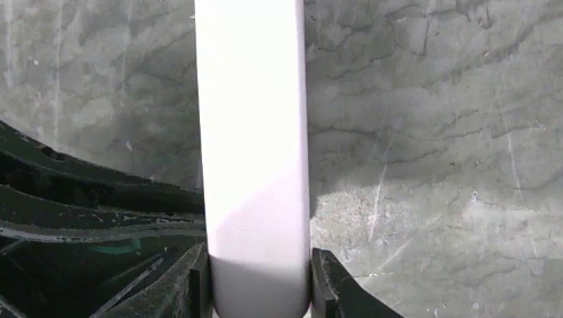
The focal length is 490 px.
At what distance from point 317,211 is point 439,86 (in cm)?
6.7

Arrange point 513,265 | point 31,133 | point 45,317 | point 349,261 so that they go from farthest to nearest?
point 31,133 → point 349,261 → point 513,265 → point 45,317

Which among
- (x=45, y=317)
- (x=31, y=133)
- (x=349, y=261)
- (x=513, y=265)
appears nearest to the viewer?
(x=45, y=317)

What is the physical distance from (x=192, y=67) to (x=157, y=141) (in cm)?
3.8

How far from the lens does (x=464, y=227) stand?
176 millimetres

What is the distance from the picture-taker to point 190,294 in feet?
0.363

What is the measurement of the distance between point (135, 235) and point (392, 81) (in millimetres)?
101

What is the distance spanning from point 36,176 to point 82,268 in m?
0.035

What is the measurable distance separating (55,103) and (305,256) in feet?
0.522

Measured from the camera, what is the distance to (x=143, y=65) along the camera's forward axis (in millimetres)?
207

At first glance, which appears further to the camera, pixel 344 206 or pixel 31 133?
pixel 31 133

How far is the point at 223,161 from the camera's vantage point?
0.418ft

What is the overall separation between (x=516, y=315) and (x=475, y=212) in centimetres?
4.3

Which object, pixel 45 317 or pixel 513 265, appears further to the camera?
pixel 513 265

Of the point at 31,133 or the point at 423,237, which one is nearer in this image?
the point at 423,237

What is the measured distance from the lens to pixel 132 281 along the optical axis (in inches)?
6.61

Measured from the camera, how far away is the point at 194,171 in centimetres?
21.3

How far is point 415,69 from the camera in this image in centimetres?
16.8

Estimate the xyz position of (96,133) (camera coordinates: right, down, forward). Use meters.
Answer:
(-0.085, -0.011, 0.227)

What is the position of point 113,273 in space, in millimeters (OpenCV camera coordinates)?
(-58, 39, 165)

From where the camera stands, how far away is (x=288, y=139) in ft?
0.416

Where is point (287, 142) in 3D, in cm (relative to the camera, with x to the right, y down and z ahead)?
(0.1, -0.4, 12.7)

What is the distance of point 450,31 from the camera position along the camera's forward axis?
161 mm
